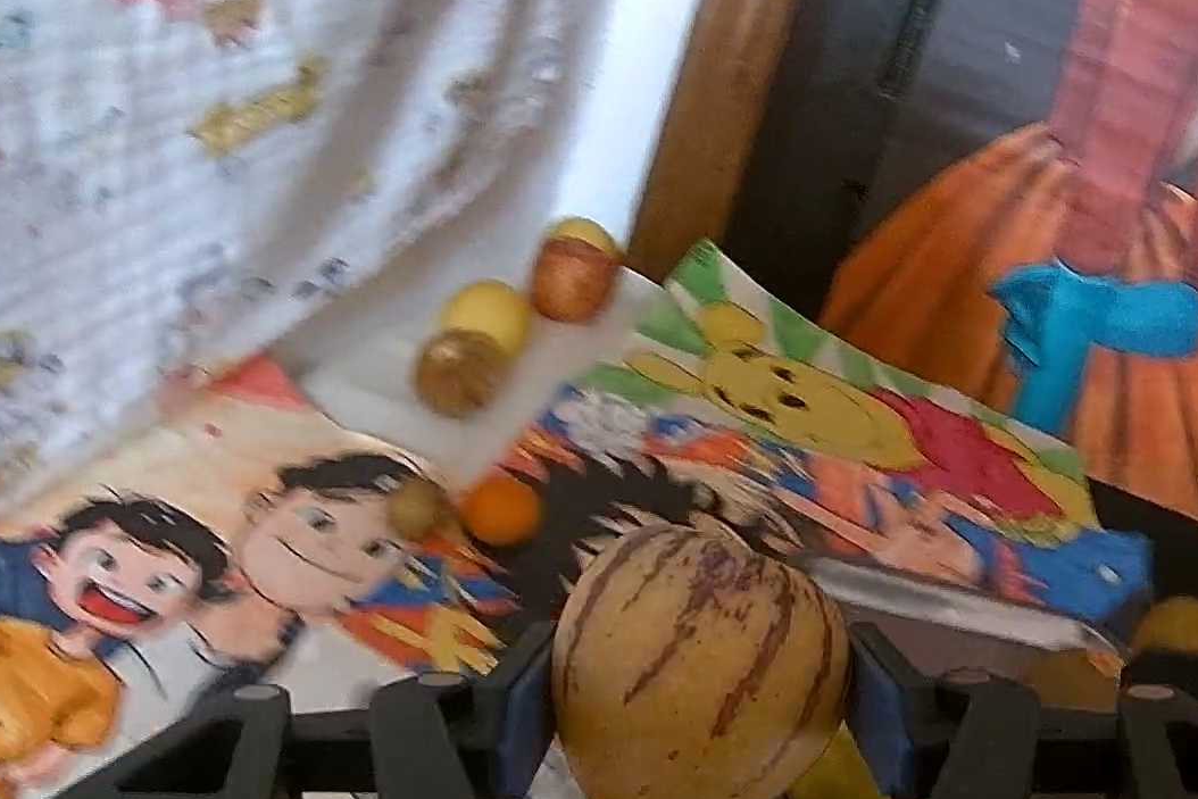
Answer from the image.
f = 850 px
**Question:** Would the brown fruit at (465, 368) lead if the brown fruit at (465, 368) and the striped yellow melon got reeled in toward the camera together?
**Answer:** no

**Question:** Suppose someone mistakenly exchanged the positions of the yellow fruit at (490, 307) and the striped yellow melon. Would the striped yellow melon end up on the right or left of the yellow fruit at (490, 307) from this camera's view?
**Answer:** left

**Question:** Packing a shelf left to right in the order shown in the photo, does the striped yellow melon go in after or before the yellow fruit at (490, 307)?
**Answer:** after

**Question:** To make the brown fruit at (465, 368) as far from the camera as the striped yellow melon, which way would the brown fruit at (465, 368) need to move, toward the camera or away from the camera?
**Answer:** toward the camera

